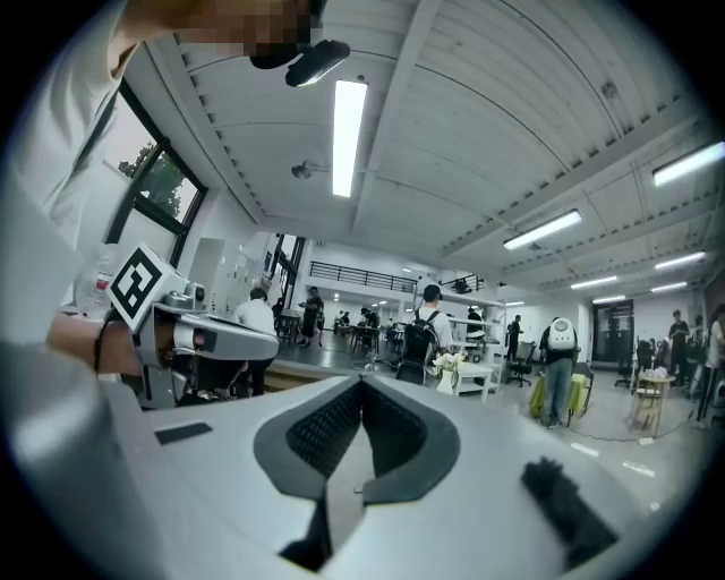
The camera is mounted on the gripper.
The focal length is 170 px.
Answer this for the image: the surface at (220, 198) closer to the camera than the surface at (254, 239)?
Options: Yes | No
Yes
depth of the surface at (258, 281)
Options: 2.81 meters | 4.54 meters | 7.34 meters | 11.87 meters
2.81 meters
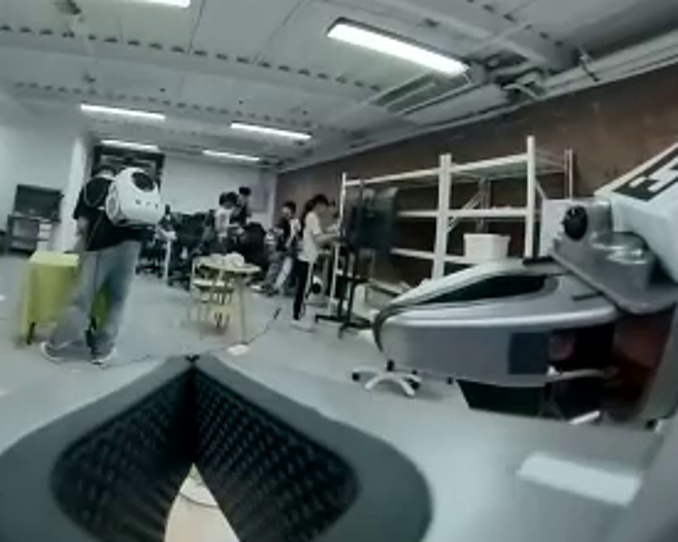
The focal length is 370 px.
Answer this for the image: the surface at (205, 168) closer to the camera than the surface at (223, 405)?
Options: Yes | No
No
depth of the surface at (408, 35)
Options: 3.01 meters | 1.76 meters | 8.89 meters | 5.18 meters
3.01 meters
